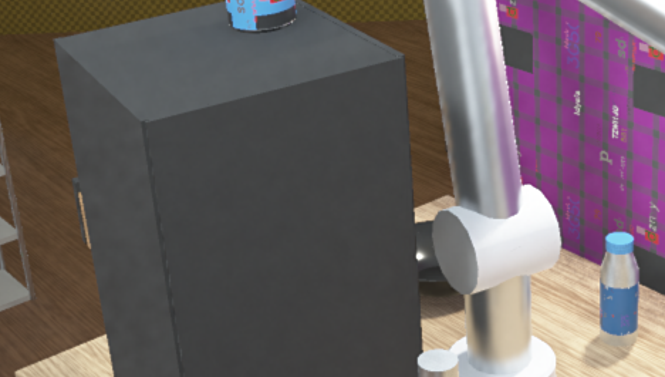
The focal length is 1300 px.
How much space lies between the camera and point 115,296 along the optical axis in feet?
4.323

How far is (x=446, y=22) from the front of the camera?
1.297 metres

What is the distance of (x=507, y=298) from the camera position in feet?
4.514

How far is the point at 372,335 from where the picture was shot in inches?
48.53

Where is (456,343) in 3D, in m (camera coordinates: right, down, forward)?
(0.141, 0.176, 1.479)

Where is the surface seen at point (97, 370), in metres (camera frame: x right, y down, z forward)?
(-0.282, 0.218, 1.552)

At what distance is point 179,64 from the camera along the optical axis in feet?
3.844

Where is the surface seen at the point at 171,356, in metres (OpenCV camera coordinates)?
(-0.145, 0.151, 1.165)

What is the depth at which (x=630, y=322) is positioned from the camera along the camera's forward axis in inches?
59.01

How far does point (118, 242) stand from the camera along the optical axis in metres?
1.241

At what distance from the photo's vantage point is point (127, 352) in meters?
1.337

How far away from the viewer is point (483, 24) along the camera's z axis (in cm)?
129.9
